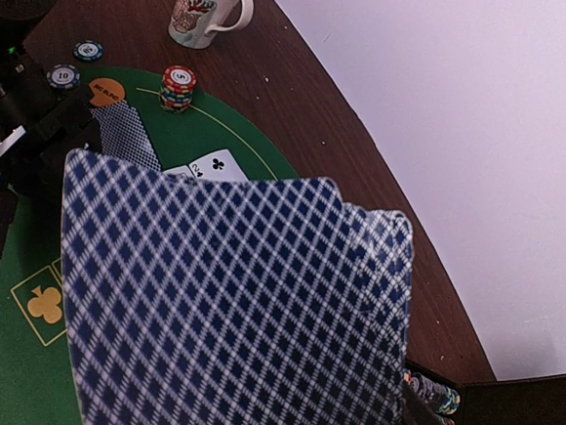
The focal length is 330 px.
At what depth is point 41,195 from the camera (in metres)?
0.223

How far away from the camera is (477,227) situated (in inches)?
19.32

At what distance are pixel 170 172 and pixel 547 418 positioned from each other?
21.80 inches

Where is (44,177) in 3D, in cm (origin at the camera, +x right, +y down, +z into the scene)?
(-17.1, -2.4, 19.4)

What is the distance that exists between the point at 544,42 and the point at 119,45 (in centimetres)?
61.0

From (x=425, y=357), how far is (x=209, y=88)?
49.2 centimetres

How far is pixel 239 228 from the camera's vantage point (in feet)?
0.210

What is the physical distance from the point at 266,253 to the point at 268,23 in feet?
2.164

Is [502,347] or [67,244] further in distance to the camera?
[502,347]

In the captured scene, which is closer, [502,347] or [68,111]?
[68,111]

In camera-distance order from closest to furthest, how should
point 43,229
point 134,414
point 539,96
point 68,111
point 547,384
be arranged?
point 134,414
point 68,111
point 43,229
point 547,384
point 539,96

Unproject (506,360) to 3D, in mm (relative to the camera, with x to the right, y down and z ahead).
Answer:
(417, 281, 481)

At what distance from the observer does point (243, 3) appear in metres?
0.356

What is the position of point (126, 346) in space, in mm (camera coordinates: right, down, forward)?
(-26, 22, 48)

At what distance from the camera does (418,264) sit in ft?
1.647

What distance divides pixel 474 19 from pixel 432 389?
0.547 meters

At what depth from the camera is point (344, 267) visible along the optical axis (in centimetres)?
7.1

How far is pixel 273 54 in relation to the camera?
0.551 metres

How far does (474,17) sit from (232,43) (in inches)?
15.86

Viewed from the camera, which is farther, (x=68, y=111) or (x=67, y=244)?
(x=68, y=111)

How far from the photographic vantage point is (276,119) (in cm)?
47.2

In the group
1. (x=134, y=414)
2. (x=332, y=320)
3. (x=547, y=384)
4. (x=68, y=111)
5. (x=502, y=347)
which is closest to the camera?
(x=134, y=414)

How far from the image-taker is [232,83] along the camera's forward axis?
0.458 m
